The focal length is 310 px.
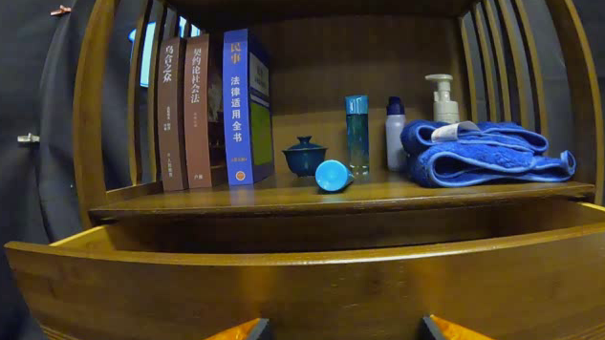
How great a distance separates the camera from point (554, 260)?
0.122 m

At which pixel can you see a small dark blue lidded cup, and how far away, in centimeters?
(305,156), 48.0 centimeters

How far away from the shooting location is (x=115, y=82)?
944 mm

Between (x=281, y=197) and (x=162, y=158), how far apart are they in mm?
236

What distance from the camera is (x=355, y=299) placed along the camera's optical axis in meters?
0.136

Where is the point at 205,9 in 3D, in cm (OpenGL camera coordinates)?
(-18.8, 34.4, -48.9)

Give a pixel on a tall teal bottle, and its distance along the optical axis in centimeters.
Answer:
(357, 133), 49.0 centimeters

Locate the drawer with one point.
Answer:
[338,292]

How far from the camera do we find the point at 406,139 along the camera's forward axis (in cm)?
34.5

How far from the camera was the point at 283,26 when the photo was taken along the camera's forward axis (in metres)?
0.591

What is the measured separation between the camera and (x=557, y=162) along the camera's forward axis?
0.250 meters

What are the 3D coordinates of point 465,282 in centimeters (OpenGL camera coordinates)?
(7.9, -6.3, -12.9)

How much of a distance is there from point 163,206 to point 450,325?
264 mm

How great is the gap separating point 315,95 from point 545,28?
0.826 metres

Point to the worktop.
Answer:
[262,200]

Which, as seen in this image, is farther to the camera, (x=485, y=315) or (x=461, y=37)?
(x=461, y=37)

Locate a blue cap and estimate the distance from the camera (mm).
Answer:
[396, 107], 484 mm

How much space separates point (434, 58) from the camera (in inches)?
21.75

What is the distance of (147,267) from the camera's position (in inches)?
5.84

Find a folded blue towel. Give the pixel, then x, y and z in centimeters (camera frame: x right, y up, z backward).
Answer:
(487, 155), at (17.7, 2.0, -26.4)

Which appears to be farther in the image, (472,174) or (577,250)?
(472,174)

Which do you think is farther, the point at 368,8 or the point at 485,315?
the point at 368,8

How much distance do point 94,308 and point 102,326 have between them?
0.62 inches
